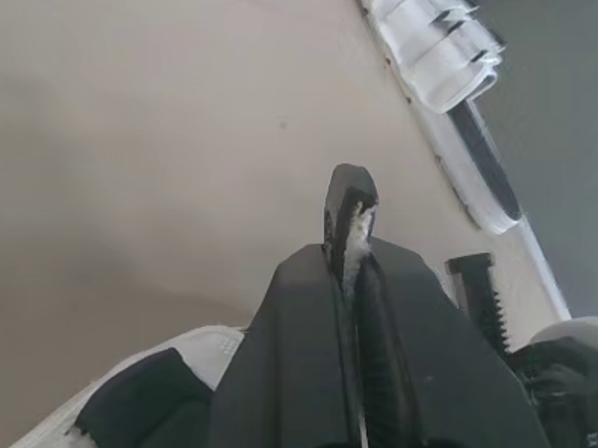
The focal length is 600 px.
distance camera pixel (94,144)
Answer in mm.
Approximately 176 mm.
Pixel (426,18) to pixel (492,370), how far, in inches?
Approximately 16.6 in.
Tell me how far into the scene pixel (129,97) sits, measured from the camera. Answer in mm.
Approximately 199 mm.
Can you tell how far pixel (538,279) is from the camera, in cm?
Approximately 61.2 cm.
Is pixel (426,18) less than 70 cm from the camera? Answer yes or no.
Yes.
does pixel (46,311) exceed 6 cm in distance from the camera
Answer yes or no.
Yes.
